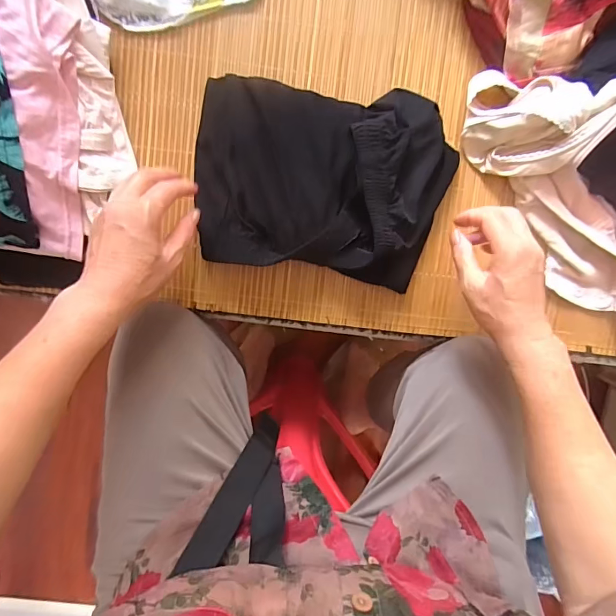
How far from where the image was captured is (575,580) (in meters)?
0.316

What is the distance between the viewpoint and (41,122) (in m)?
0.398

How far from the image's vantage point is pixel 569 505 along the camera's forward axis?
32.3cm

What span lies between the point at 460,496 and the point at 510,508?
1.88 inches

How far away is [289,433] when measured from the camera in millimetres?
650

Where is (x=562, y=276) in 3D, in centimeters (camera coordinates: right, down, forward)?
(29.7, -3.7, 49.8)

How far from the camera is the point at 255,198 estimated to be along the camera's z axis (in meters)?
0.445

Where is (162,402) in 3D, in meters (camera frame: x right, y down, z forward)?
(-0.140, 0.091, 0.409)

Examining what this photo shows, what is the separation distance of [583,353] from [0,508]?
596mm

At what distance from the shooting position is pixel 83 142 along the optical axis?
0.423 metres

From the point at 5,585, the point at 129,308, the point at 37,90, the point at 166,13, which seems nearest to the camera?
the point at 129,308

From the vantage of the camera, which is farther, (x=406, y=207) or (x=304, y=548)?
(x=406, y=207)

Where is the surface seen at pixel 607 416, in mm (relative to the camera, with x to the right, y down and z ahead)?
(610, 221, 867)

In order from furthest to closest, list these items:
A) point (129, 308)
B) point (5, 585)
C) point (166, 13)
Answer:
point (5, 585) > point (166, 13) > point (129, 308)

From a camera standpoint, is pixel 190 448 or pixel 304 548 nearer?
pixel 304 548

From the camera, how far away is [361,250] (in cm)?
45.7

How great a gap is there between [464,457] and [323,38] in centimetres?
46.7

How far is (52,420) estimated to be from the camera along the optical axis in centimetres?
31.5

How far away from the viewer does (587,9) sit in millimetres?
432

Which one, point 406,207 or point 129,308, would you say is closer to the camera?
point 129,308

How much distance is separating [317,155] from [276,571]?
0.366m

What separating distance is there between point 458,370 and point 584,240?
21.4 centimetres

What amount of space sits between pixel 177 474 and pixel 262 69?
1.381 ft
